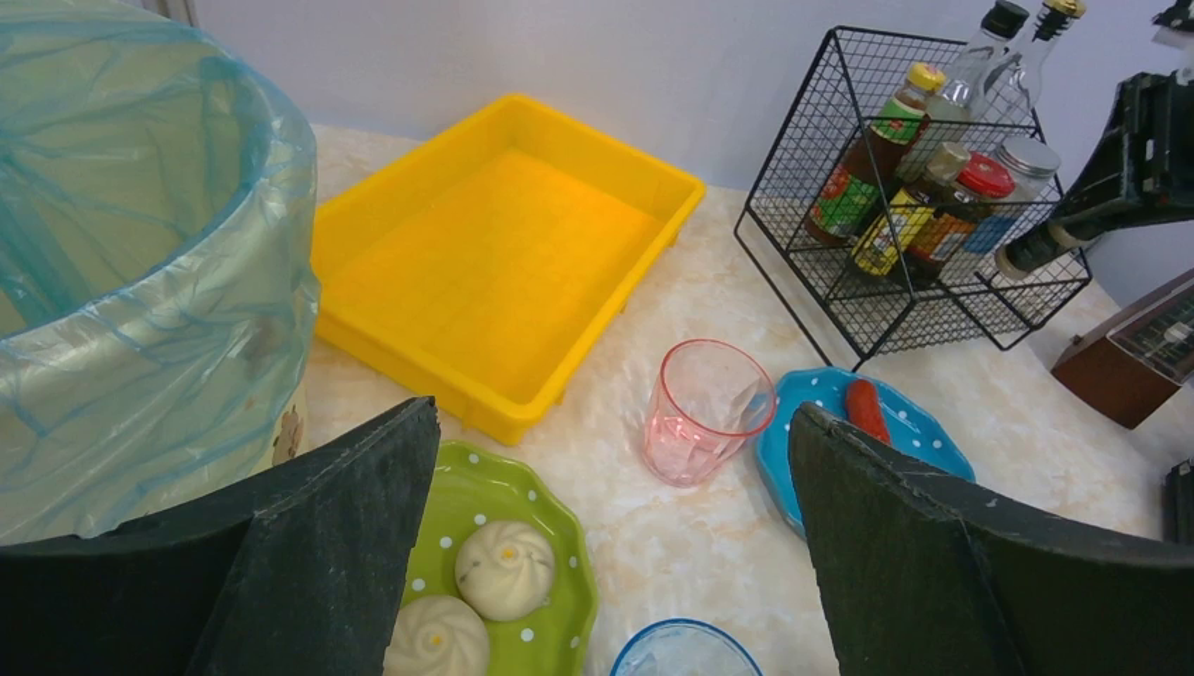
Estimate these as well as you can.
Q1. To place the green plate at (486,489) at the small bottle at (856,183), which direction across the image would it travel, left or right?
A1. Right.

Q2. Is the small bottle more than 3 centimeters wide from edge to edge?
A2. Yep.

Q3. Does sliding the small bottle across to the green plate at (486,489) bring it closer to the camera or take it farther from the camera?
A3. Closer.

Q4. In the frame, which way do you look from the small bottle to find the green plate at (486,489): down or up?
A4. Down.

